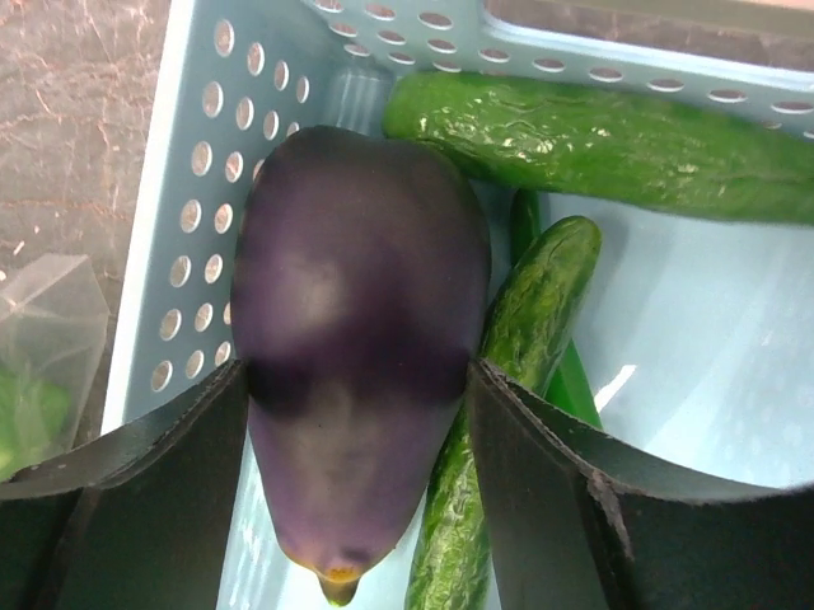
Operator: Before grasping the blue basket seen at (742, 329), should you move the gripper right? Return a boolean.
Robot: True
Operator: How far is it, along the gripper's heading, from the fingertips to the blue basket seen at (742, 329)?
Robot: Approx. 0.025 meters
